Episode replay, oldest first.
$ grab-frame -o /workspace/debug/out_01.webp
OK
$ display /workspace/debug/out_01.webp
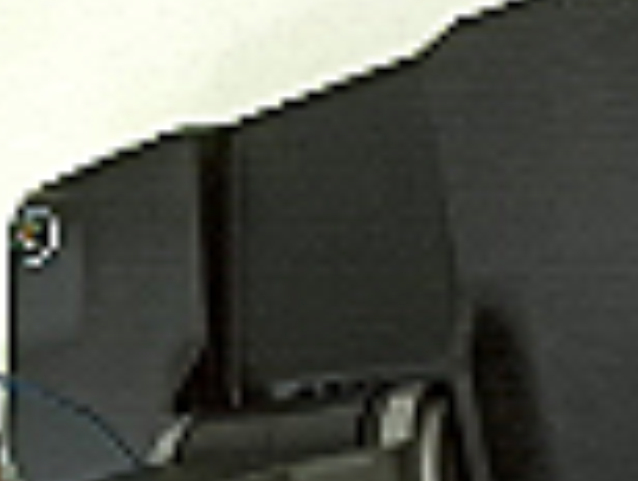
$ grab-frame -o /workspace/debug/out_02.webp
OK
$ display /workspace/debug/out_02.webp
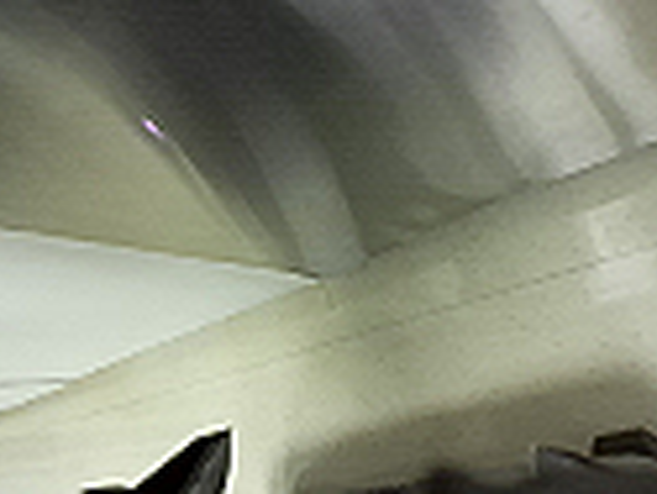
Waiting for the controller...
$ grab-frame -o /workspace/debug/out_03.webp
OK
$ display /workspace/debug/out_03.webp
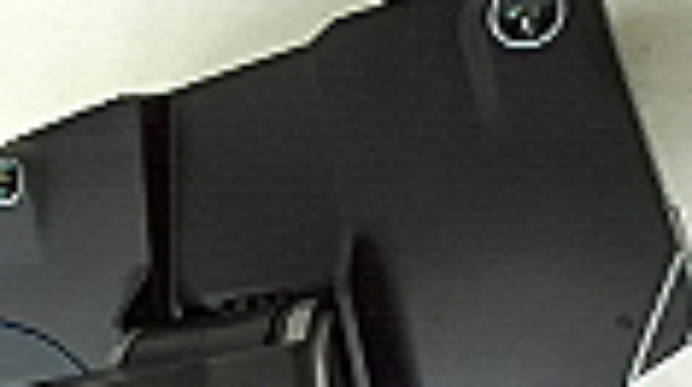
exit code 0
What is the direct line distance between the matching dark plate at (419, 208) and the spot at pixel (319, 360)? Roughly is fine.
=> 14 cm
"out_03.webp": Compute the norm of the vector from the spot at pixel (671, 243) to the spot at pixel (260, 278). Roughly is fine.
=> 32 cm
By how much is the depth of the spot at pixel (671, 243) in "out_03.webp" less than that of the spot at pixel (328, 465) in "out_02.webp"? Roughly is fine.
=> 50 cm
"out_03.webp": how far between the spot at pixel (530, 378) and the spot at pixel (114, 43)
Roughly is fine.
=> 80 cm
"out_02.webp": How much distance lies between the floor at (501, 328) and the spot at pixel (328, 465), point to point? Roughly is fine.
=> 40 cm
